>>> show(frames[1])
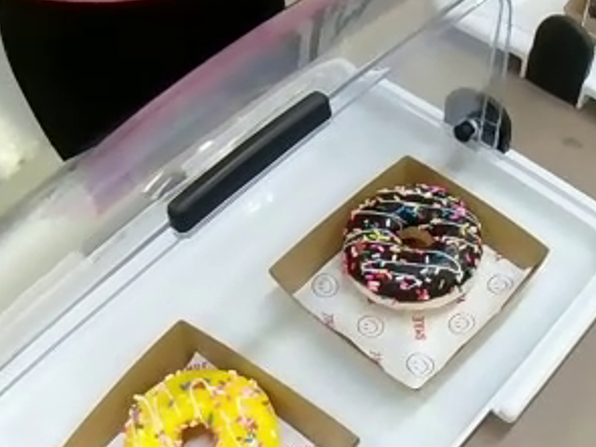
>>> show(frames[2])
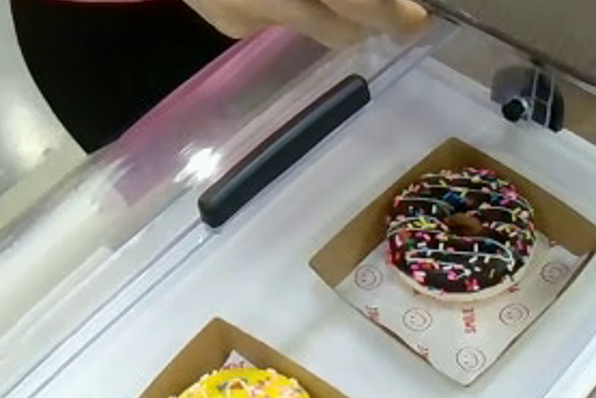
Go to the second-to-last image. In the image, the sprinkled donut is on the right.
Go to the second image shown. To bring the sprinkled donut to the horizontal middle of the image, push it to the left.
